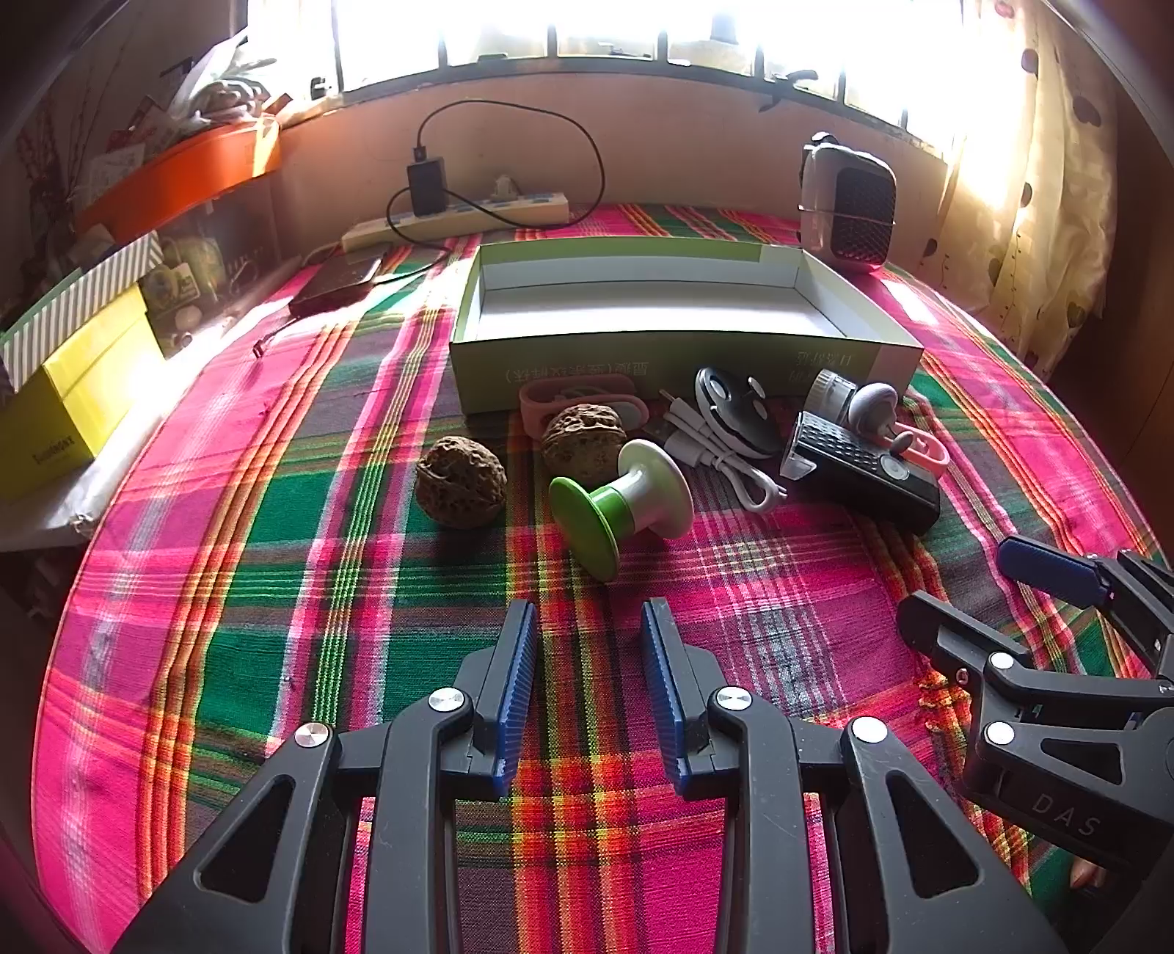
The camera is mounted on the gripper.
Sorting items by how far they are from the camera, farthest first, does the power strip come after the walnut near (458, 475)?
A. yes
B. no
Answer: B
Suppose a depth-based mist overlay is applied to the picture. Which of the power strip or the walnut would be hidden less by the mist?
A. the power strip
B. the walnut
Answer: B
